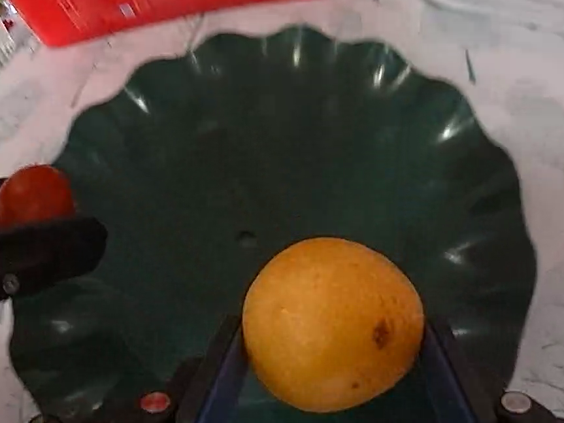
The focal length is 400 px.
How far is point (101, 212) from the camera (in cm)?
17.8
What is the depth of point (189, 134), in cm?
19.7
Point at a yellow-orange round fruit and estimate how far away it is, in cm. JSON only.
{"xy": [331, 314], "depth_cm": 9.9}
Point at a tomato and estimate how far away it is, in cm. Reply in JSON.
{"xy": [36, 193], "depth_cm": 10.1}
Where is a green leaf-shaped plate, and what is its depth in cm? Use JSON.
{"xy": [229, 152], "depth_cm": 19.2}
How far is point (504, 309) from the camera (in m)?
0.14
